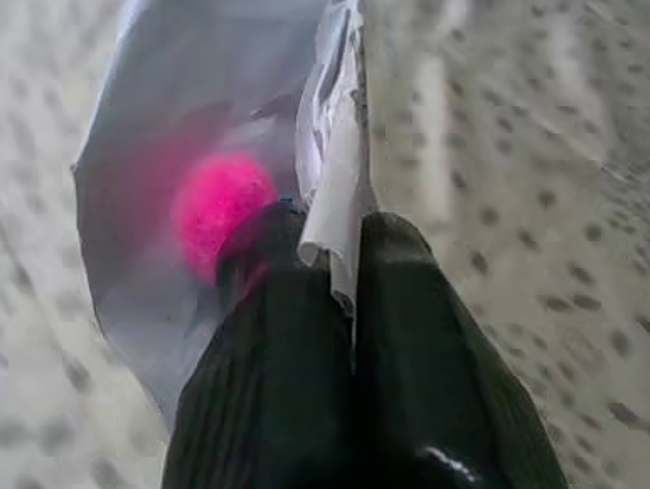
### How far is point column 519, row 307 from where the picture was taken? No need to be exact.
Roughly 21 centimetres from the viewpoint.

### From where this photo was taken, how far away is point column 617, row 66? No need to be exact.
Estimated at 31 centimetres.

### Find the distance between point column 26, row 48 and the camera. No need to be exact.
It's roughly 26 centimetres from the lens.

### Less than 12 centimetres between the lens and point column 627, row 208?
No.

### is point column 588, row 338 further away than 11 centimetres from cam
Yes.

